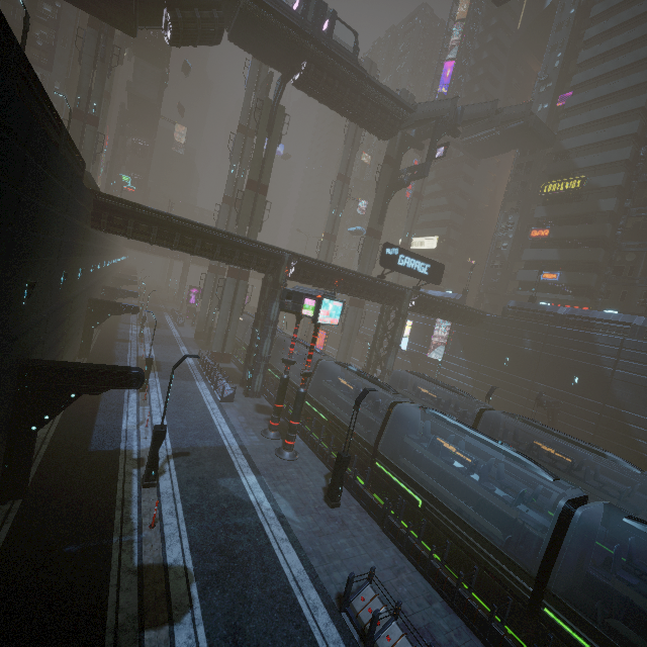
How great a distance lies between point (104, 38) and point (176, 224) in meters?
28.1

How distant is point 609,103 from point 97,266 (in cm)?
6178

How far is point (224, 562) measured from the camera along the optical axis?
35.1 ft

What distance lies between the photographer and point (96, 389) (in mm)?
11789

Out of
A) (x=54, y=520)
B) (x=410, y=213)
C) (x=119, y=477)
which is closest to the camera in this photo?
(x=54, y=520)

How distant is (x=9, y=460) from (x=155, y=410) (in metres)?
9.54

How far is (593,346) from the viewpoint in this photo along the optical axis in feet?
97.4

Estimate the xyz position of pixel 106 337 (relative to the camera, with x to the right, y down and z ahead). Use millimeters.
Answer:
(-22874, 1440, 34125)

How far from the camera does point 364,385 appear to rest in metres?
34.8

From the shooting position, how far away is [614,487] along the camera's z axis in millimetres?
15898

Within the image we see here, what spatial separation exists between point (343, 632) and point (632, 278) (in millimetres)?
45876

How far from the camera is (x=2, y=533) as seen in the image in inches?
389

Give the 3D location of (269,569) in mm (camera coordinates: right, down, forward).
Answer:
(-1810, 8240, 10828)

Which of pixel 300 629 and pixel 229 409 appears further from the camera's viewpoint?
pixel 229 409

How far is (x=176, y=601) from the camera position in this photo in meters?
9.12

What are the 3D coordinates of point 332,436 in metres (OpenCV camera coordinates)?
(0.52, 6.87, 19.72)

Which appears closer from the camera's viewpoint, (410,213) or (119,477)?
(119,477)

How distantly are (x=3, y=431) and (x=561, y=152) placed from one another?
60.7m

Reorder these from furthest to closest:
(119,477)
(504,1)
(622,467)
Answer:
1. (504,1)
2. (622,467)
3. (119,477)

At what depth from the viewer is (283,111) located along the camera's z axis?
32.9 metres

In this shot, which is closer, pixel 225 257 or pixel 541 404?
pixel 225 257

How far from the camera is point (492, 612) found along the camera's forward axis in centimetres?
991

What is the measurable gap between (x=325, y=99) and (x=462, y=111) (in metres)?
15.8
